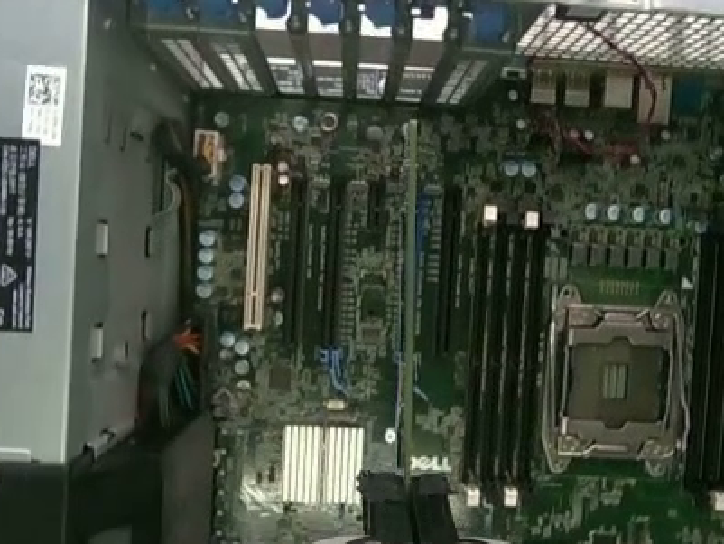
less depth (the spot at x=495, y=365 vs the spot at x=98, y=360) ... The spot at x=98, y=360.
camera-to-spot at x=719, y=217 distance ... 38.8 centimeters.
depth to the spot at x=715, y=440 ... 38.8 centimeters.
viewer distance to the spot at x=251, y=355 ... 38.5 centimeters.
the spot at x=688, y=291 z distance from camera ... 38.9 centimeters.
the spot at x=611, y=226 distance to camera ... 38.7 centimeters.
